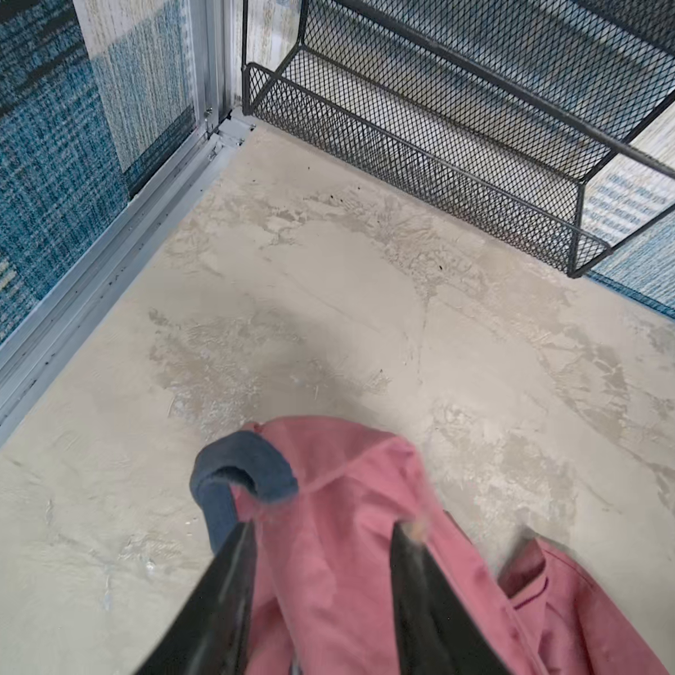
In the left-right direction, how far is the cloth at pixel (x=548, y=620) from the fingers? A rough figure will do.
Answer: For the cloth at pixel (x=548, y=620): 17 centimeters right.
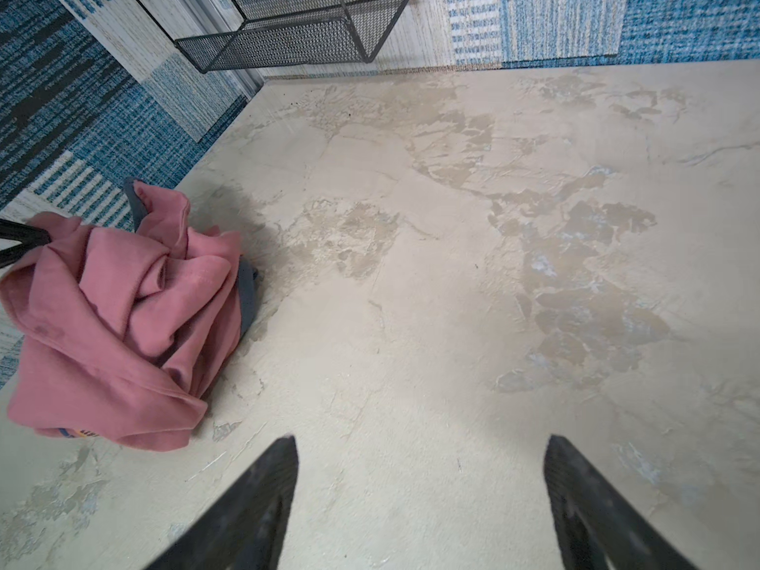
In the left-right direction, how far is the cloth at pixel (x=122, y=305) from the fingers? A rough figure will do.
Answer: For the cloth at pixel (x=122, y=305): 22 centimeters left.
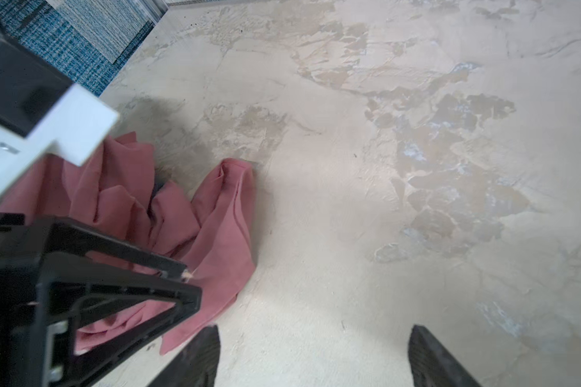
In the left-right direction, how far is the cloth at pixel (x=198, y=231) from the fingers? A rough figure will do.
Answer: For the cloth at pixel (x=198, y=231): 11 centimeters left.
